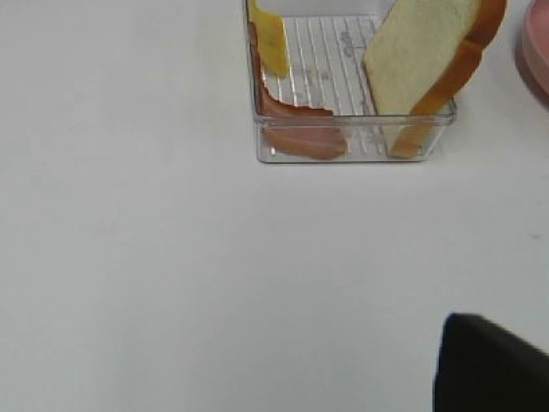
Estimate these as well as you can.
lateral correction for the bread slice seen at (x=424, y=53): right
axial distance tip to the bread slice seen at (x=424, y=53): 34.2 centimeters
